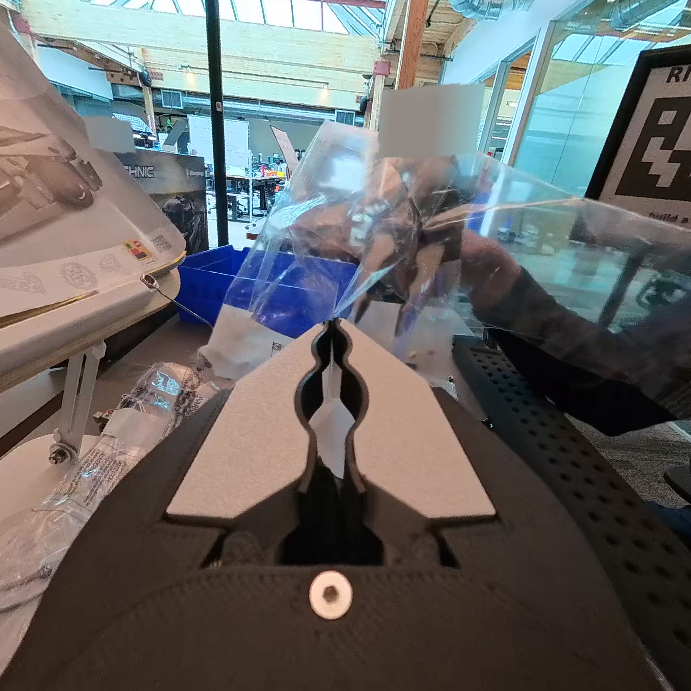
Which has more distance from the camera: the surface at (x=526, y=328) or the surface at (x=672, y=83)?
the surface at (x=672, y=83)
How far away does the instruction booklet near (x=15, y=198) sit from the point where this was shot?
7.6 inches
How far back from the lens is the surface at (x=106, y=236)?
9.2 inches
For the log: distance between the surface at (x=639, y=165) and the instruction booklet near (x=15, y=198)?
35.4 inches
